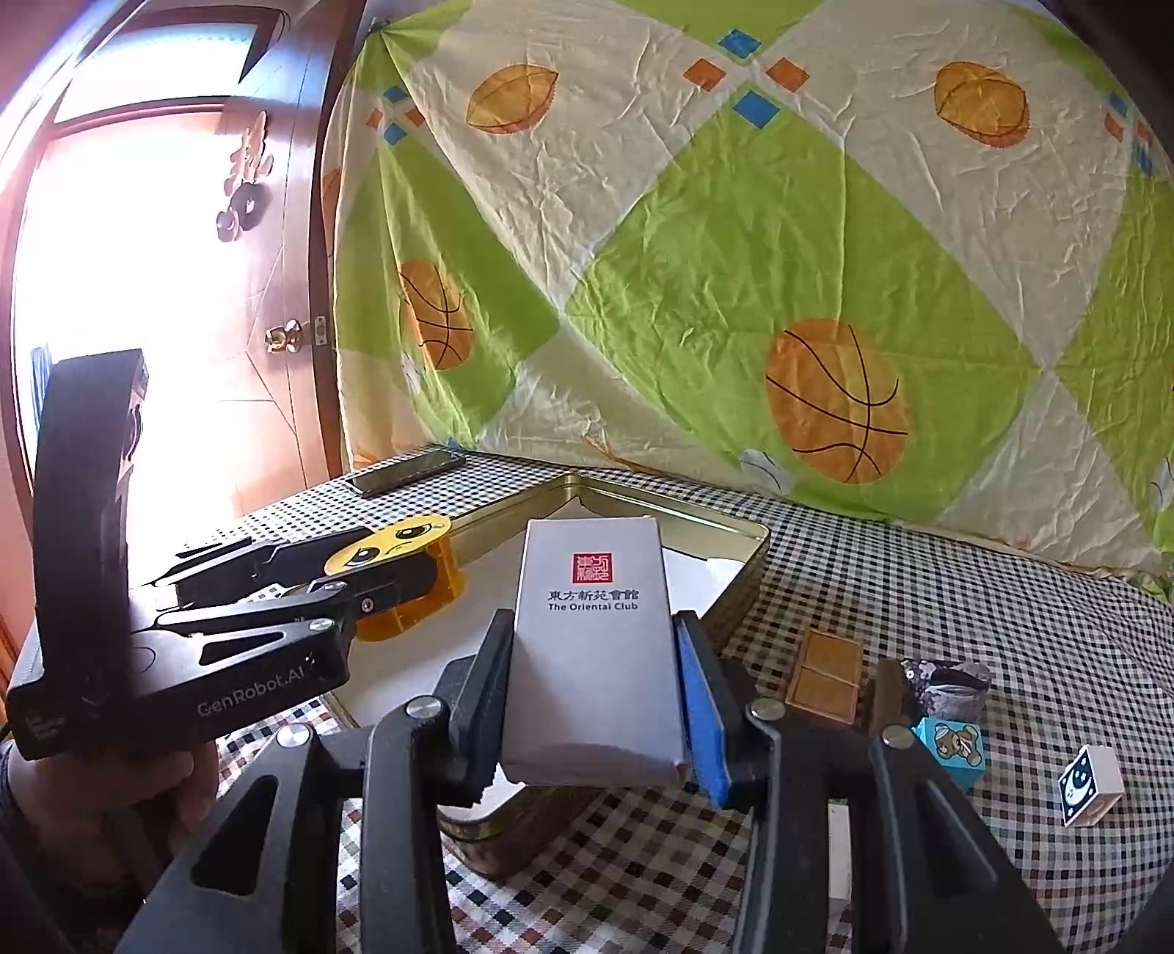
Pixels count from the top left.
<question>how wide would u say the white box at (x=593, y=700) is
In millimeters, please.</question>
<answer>39 millimeters</answer>
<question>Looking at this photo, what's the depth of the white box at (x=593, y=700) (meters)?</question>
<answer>0.095 meters</answer>
